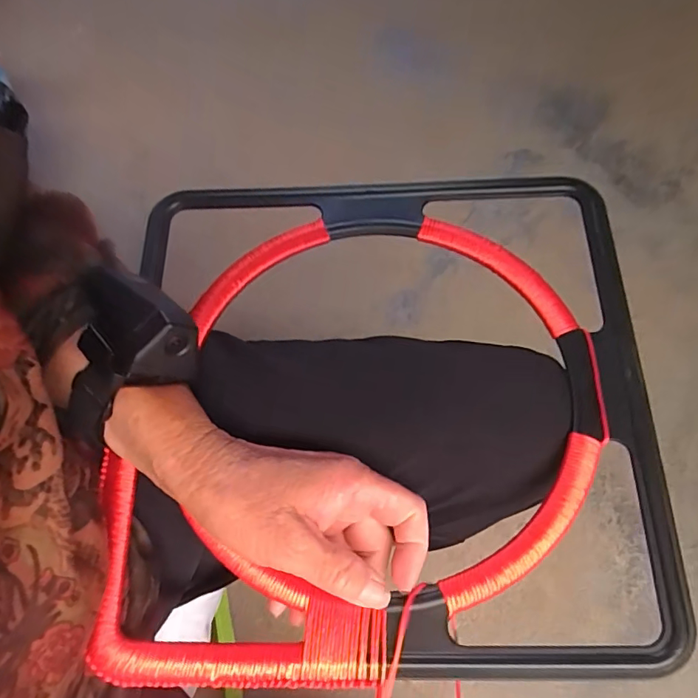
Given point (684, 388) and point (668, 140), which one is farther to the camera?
point (668, 140)

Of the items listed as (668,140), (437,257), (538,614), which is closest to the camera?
(538,614)

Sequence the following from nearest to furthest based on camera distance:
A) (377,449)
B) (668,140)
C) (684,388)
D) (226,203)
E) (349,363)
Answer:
(377,449) → (349,363) → (226,203) → (684,388) → (668,140)

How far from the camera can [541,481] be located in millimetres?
296

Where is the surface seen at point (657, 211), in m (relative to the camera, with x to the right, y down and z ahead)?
(0.585, -0.247, 0.977)

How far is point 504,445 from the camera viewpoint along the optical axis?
11.01 inches

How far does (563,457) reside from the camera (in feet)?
0.929

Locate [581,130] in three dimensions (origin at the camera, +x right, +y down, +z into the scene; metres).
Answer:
(0.509, -0.459, 1.156)

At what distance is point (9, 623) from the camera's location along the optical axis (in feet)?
0.665

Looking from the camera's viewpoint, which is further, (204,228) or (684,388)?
(684,388)

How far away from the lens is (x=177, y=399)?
0.263 m

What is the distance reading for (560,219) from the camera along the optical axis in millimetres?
1046

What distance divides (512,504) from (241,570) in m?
0.179

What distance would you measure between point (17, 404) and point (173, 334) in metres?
0.075

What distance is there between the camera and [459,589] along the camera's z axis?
0.826 ft

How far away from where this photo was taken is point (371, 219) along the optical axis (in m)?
0.386

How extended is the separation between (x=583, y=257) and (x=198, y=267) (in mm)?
896

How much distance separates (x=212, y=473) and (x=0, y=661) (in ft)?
0.398

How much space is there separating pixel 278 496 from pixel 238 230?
10.34 inches

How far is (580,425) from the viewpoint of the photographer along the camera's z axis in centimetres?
28.9

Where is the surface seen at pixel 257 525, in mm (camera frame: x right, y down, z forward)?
(-44, 85, 221)

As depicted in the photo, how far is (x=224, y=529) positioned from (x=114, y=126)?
5.817 ft

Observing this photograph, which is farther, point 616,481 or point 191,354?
point 616,481
